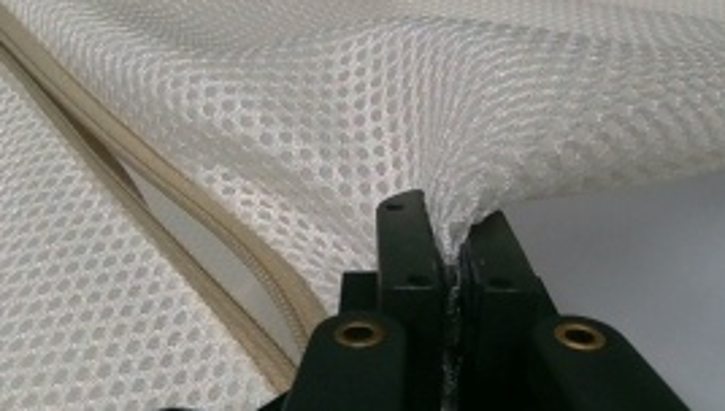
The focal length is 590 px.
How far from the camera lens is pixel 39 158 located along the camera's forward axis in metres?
0.17

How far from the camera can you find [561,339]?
2.70 inches

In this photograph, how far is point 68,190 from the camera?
0.514ft

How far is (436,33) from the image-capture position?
0.470ft

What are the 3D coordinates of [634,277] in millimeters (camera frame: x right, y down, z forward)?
(93, 24, 196)

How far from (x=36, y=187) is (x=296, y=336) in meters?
0.10

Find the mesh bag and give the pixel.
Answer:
(217, 141)

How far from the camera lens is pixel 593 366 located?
6.4cm

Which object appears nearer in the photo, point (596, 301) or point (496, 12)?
point (596, 301)

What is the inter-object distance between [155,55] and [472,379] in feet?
0.42

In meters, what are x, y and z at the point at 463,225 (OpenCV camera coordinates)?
(0.017, 0.003, 0.096)

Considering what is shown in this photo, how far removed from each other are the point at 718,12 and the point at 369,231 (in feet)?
0.73

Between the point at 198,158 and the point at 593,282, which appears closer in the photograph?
the point at 198,158

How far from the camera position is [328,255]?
0.12 meters

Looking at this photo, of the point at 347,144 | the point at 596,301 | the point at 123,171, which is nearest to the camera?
the point at 347,144

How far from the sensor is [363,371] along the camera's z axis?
0.06 metres

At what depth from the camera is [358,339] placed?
7.2 cm

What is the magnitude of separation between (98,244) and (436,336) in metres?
0.09
